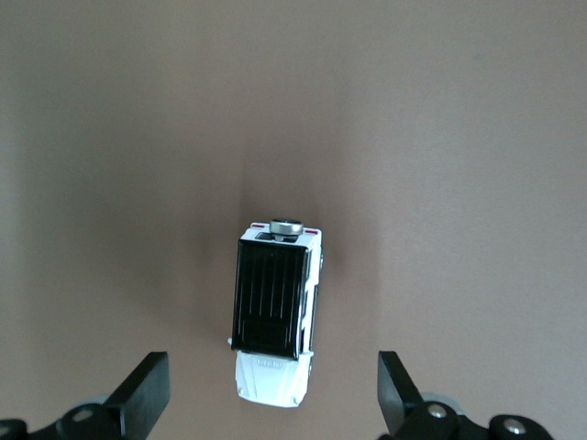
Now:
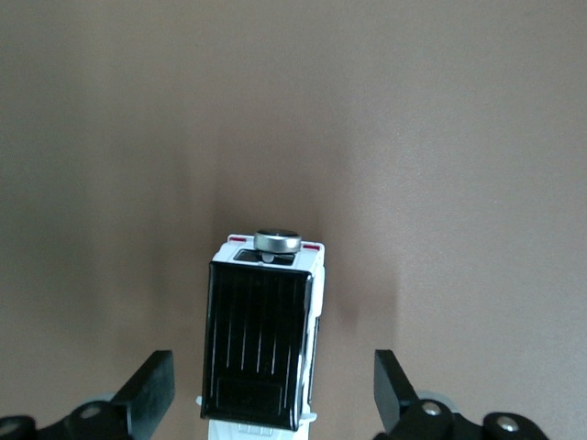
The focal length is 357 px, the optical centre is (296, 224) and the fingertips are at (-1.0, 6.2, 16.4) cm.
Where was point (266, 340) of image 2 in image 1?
[276, 294]
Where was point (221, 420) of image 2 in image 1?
[245, 352]
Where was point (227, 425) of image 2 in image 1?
[249, 358]
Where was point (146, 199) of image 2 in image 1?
[191, 194]
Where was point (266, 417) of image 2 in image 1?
[276, 349]
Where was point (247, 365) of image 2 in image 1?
[263, 312]
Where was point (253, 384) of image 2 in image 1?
[267, 325]
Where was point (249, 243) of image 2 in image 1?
[265, 228]
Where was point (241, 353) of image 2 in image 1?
[259, 303]
